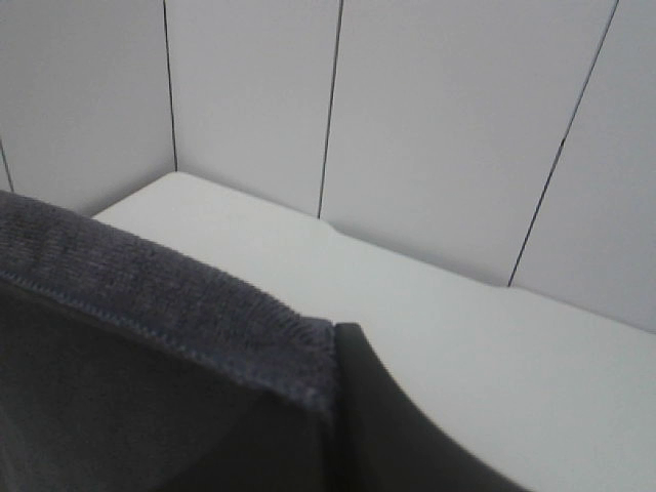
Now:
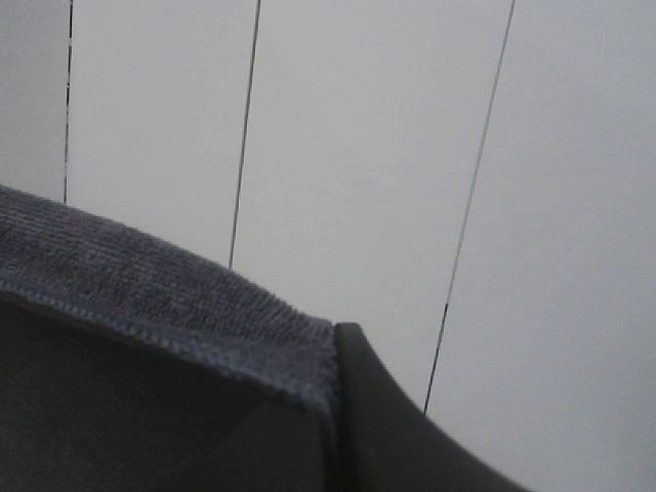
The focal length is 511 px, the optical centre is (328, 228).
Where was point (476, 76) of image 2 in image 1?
out of view
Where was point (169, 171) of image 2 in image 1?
out of view
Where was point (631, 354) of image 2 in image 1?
out of view
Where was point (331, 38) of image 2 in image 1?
out of view
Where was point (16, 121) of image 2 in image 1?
out of view
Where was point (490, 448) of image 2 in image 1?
[596, 272]
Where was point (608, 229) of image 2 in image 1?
out of view
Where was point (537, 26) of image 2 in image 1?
out of view
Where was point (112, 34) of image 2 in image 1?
out of view
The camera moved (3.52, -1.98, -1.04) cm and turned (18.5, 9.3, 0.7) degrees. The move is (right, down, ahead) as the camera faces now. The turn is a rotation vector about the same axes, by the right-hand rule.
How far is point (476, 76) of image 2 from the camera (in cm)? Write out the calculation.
Match in image 1: out of view, so can't triangulate
Depth ≈ 71.4 cm
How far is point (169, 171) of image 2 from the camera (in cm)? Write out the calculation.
Match in image 1: out of view, so can't triangulate
Depth ≈ 84.2 cm
